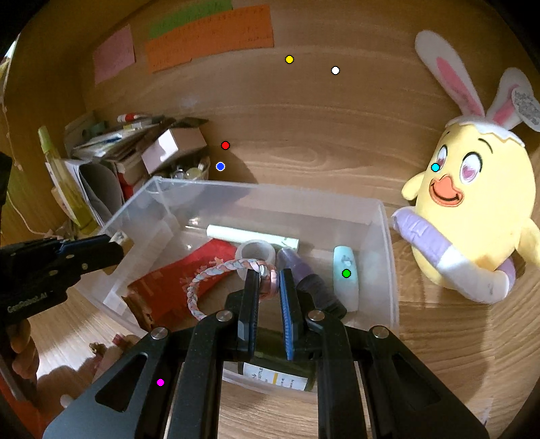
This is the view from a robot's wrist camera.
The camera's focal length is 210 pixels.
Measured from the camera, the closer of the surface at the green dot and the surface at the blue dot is the surface at the green dot.
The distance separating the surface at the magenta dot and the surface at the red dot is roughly 30.3 cm.
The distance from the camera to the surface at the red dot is 29.4 cm.
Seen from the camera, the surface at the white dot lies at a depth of 18.1 cm.
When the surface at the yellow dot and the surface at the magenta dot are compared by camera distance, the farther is the surface at the yellow dot.
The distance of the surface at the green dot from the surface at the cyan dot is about 14.3 cm.
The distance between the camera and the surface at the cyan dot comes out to 15.2 cm.
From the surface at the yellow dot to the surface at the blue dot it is 19.4 cm.
